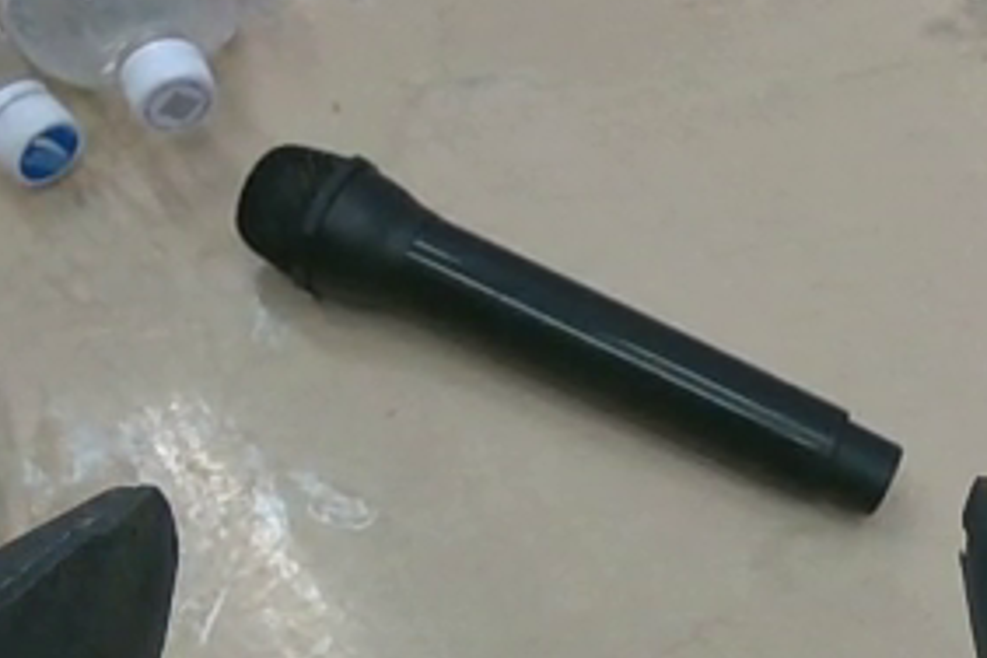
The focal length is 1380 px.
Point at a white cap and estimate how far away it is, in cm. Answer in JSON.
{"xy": [26, 127], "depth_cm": 47.6}
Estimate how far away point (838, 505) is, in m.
0.451
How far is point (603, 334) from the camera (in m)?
0.446
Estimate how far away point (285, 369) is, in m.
0.467
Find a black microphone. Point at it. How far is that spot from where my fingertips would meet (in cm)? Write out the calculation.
Where the fingertips would meet: at (564, 516), depth ≈ 14.9 cm
Black microphone: at (327, 222), depth ≈ 44.8 cm
Forward = object depth - fingertip depth = 44.8 - 14.9 = 29.9 cm
Right of the fingertips ≈ -8.0 cm
Down from the fingertips ≈ -6.0 cm
Straight-line distance = √(forward² + right² + down²) = √(29.9² + (-8.0)² + (-6.0)²) = 31.5 cm
